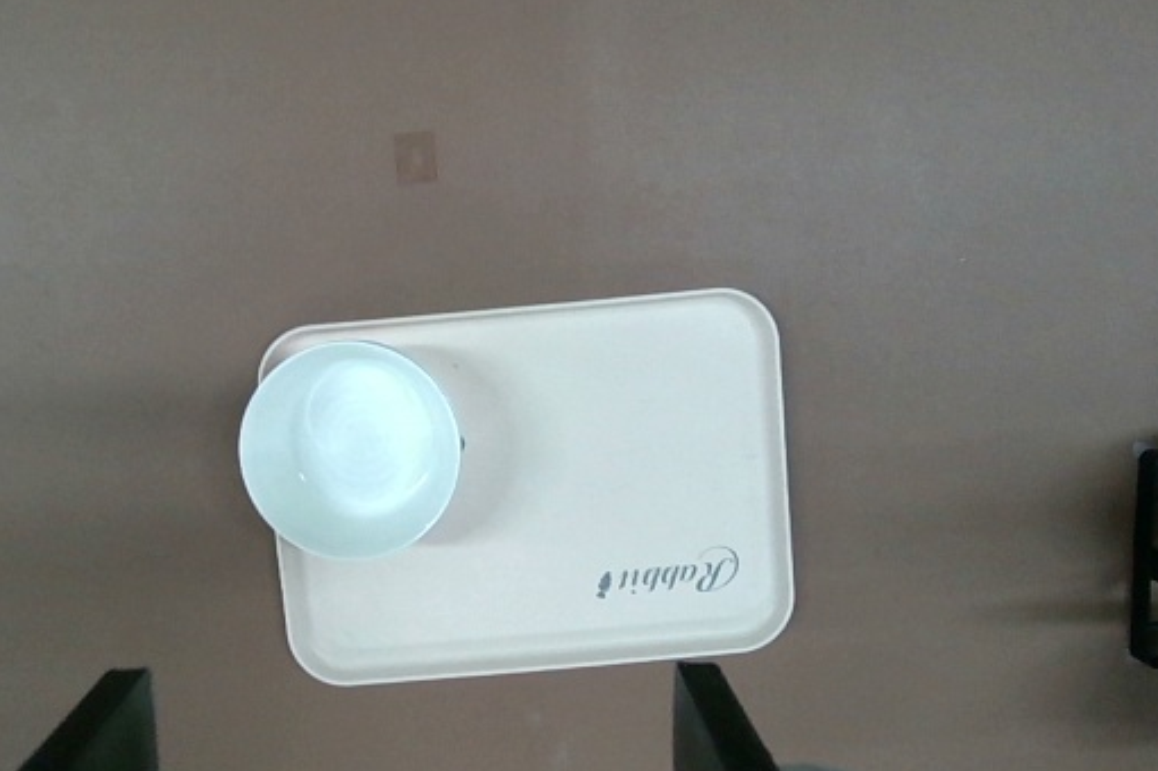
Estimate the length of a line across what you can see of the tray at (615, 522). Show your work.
Real size ~ 22.1 cm
Opposite edges: (515, 309), (547, 668)
Size in pixels = sqrt((547 - 515)**2 + (668 - 309)**2) = 360 px
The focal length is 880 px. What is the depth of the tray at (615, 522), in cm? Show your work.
Depth = focal length * real size / size in pixels = 880 * 22.1 / 360 = 54.0 cm
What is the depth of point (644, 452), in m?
0.527
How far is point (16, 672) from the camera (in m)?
0.548
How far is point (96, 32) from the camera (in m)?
0.512
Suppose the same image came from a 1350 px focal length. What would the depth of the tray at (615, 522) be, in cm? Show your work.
Depth = focal length * real size / size in pixels = 1350 * 22.1 / 360 = 82.9 cm
